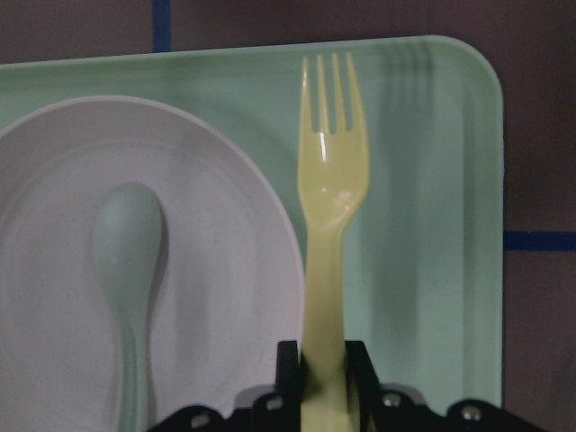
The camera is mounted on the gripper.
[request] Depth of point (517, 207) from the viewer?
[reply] 213 millimetres or so.
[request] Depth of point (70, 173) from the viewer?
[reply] Looks like 228 millimetres.
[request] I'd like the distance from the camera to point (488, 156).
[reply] About 212 millimetres.
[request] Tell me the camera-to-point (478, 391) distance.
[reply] It's 215 millimetres away.
